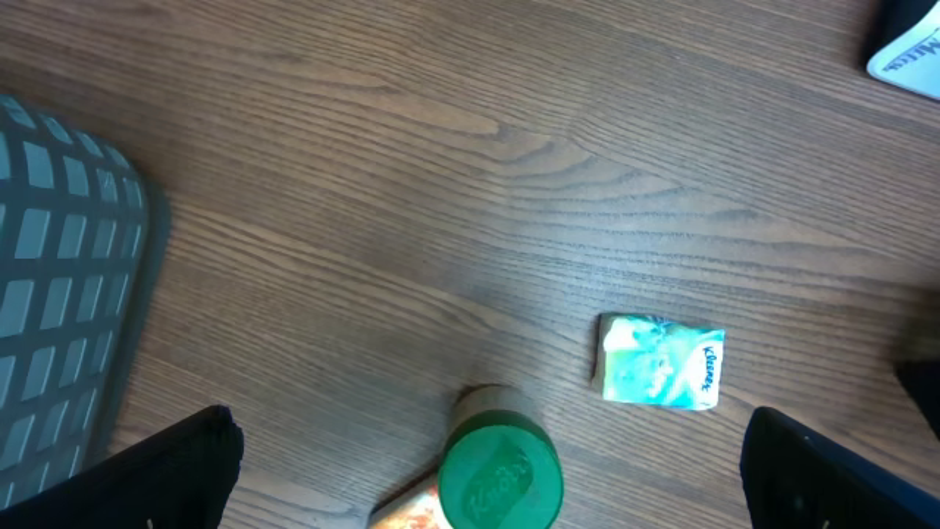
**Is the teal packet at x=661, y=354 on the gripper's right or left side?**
right

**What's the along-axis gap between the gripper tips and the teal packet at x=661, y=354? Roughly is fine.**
roughly 17 centimeters

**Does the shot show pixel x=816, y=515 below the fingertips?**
yes

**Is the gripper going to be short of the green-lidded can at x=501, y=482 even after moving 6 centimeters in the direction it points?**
yes

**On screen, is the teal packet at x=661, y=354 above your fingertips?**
yes

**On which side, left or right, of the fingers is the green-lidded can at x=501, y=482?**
right

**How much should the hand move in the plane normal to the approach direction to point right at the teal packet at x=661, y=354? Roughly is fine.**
right 12 centimeters, down 11 centimeters

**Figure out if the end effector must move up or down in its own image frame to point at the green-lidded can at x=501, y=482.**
down

